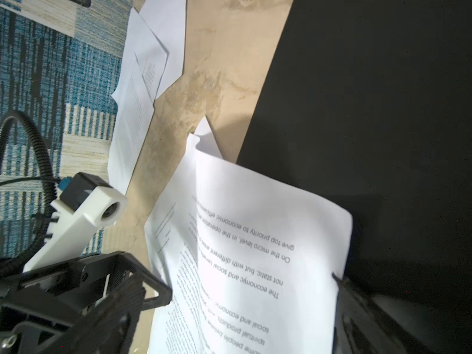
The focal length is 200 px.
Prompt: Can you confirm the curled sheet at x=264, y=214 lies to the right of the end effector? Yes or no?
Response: yes

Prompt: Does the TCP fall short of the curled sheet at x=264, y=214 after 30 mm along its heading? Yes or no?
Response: yes

